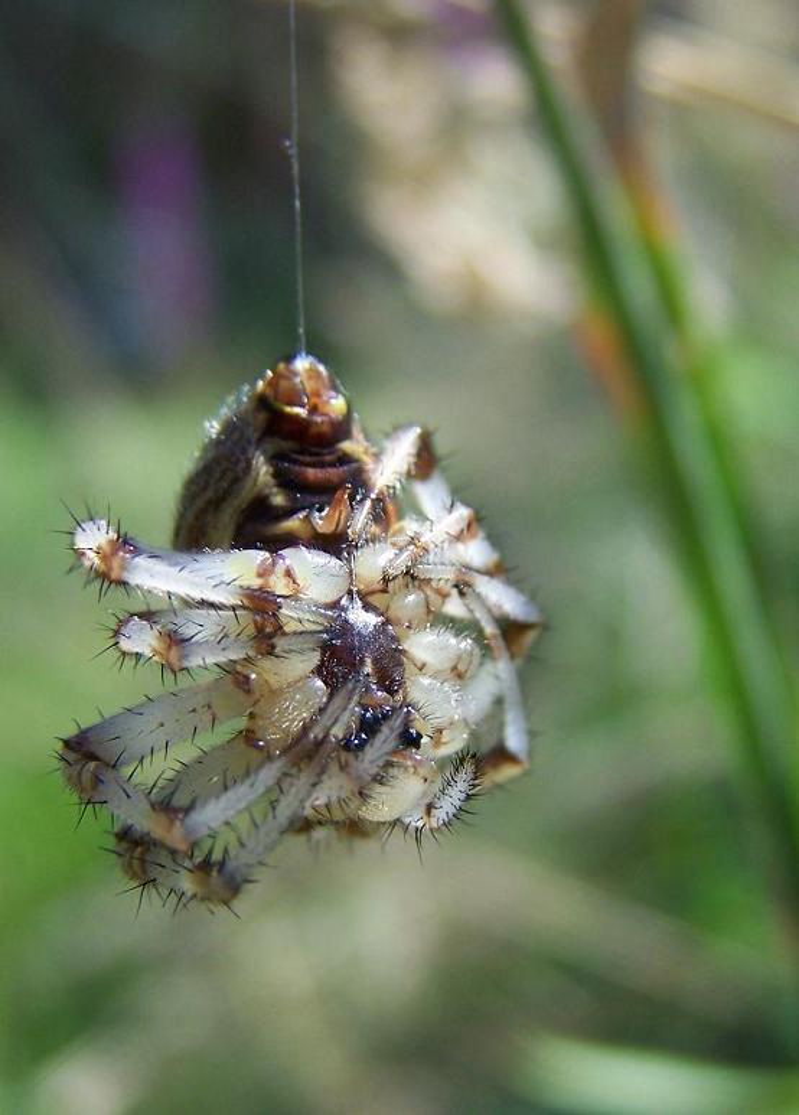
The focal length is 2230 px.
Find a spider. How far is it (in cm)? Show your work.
Pixel: (303, 644)
Opposite edges: (199, 899), (403, 427)
Size in the image = sqrt((403 - 199)^2 + (899 - 427)^2) = 514 px
Real size: about 1.7 cm
Depth = focal length * real size / size in the image = 2230 * 1.7 / 514 = 7.4 cm
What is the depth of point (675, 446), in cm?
9.3
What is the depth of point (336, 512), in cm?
7.4
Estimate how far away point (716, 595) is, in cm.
9.4
